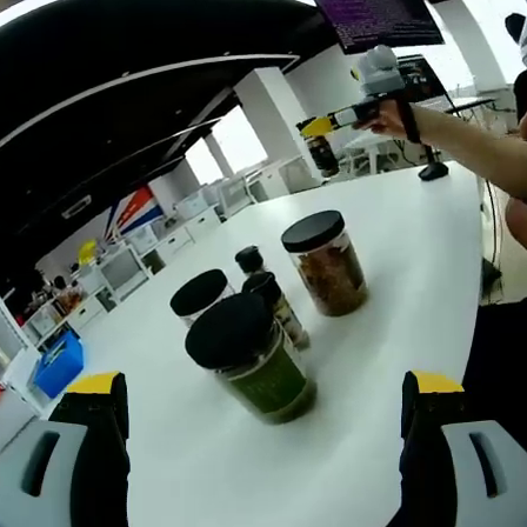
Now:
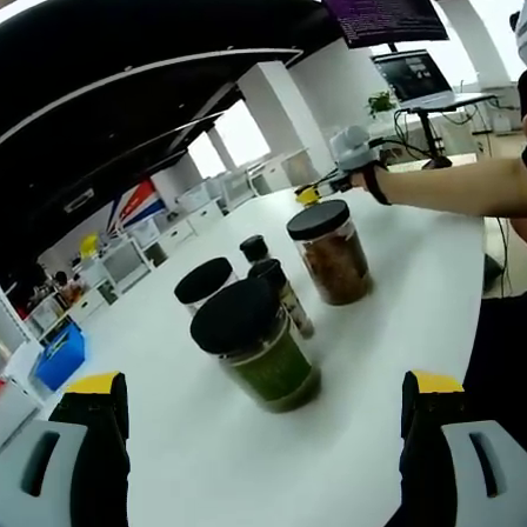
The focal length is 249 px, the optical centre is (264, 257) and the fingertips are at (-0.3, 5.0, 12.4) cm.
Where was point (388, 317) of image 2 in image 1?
[384, 326]
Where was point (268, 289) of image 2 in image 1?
[262, 304]
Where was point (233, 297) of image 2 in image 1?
[227, 311]
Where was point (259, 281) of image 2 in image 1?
[253, 296]
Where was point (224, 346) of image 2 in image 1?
[218, 361]
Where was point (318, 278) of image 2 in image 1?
[313, 289]
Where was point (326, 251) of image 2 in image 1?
[321, 262]
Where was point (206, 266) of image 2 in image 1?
[201, 278]
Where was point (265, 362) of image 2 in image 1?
[260, 377]
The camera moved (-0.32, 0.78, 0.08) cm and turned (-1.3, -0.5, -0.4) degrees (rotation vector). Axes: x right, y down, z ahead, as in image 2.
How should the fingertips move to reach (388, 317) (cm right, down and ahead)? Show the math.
Match in image 1: (384, 326)
Lens distortion: too large to triangulate
Depth by eye ≈ 26.4 cm
Right of the camera ≈ 14.8 cm
Down from the camera ≈ 7.1 cm
Offset = (right, down, depth) − fingertips = (14.8, 7.1, 26.4) − (-0.3, 5.0, 12.4) = (15.1, 2.1, 14.0) cm
If I closed now, would that point be between the fingertips? no
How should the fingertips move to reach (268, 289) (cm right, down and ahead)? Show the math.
Match in image 1: (262, 304)
Lens distortion: small
With the camera's turn undone = (262, 304) rotated by (1.3, 0.5, 0.4) degrees = (264, 298)
Disparity in y = 298 − 289 = 9 px, too small to triangulate
Depth by eye ≈ 20.9 cm
Right of the camera = (x − centre x) × depth / focal length = (268 − 264) × 20.9 / 249 = 0.3 cm
Down from the camera = (y − centre y) × depth / focal length = (289 − 257) × 20.9 / 249 = 2.7 cm
Offset = (right, down, depth) − fingertips = (0.3, 2.7, 20.9) − (-0.3, 5.0, 12.4) = (0.6, -2.3, 8.5) cm
If I closed now, would that point be between the fingertips? no
